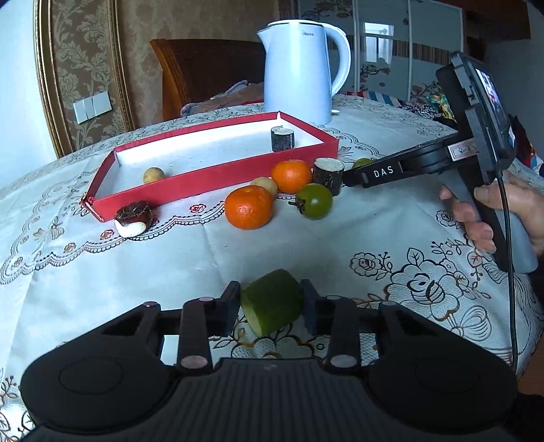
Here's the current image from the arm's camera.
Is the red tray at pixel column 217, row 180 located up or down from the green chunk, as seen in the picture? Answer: up
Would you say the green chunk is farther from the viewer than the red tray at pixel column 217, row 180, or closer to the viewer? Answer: closer
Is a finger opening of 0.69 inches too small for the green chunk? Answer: yes
